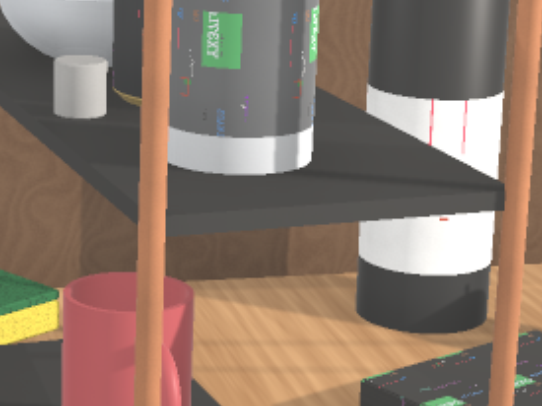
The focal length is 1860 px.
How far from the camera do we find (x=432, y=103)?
3.822 feet

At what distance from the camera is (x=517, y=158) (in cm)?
72.0

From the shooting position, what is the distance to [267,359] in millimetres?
1149

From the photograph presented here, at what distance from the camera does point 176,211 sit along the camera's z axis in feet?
2.225

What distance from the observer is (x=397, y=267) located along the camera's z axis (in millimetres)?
1199

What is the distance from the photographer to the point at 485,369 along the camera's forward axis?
3.536 ft

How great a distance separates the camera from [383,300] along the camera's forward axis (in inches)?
47.67

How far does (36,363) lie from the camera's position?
3.620ft

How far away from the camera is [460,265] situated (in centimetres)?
119.8
